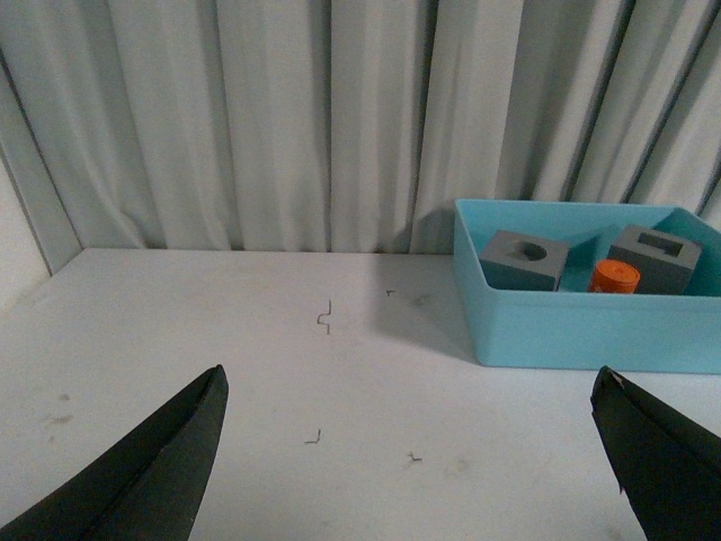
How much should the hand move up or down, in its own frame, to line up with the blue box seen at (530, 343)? Down: 0.218 m
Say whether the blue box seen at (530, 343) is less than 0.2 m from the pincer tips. No
